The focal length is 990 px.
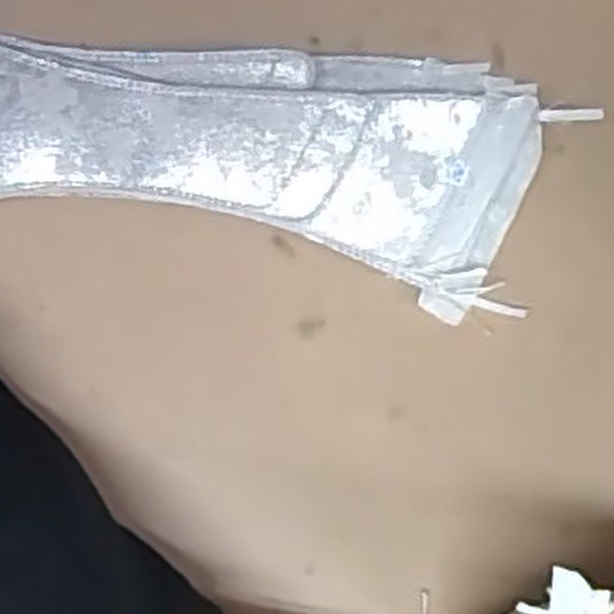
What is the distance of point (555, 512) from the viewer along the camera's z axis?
1.025 feet

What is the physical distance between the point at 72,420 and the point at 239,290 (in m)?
0.07

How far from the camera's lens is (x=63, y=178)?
0.30 metres

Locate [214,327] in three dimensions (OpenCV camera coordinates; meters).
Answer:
(-0.030, 0.006, 0.317)

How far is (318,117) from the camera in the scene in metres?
0.30

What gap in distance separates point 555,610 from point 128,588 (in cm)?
10.7

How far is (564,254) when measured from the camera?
0.32m

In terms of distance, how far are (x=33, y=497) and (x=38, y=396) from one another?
5.1 cm

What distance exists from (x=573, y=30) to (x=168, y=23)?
5.48 inches

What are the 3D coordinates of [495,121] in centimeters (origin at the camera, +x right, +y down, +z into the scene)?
(5.9, -5.9, 30.9)

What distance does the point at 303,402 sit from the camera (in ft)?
1.03

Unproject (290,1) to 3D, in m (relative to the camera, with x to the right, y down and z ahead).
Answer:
(-0.006, -0.105, 0.336)

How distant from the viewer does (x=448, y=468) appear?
314 millimetres

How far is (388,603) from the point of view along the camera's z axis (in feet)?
1.00

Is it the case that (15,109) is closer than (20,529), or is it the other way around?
(20,529)

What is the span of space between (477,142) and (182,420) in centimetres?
12.7

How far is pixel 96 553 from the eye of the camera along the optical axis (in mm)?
266

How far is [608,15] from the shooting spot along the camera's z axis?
0.34 m

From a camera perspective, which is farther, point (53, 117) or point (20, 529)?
point (53, 117)

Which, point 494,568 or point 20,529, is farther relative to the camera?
point 494,568

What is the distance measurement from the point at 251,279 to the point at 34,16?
0.392ft
